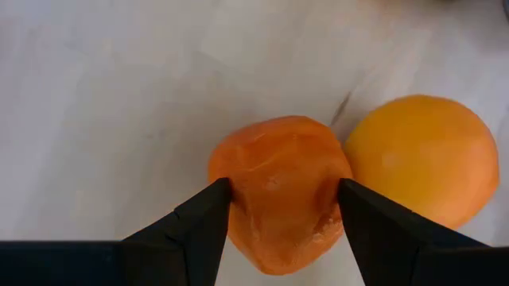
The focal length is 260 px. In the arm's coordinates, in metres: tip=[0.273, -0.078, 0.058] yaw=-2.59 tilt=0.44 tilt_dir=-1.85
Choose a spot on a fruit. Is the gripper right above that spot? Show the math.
Fruit: pixel (280, 158)
Spot straight below the gripper: (280, 190)
Gap right in the image ≈ -0.005 m
Gap up in the image ≈ 0.015 m
Image right, in the arm's axes = (cos(yaw), sin(yaw)) = (cos(-2.59), sin(-2.59)) = (-0.852, -0.524)
Image up, in the arm's axes = (-sin(yaw), cos(yaw)) = (0.524, -0.852)
Move = gap right × image right + gap up × image up = -0.005 × (-0.852, -0.524) + 0.015 × (0.524, -0.852) = (0.012, -0.010) m
Target = tip + move = (0.273, -0.078) + (0.012, -0.010) = (0.285, -0.088) m
Length of the move = √(0.012² + (-0.010)²) = 0.016 m
Lined up (within 0.02 m)? 0.016 < 0.02, so yes
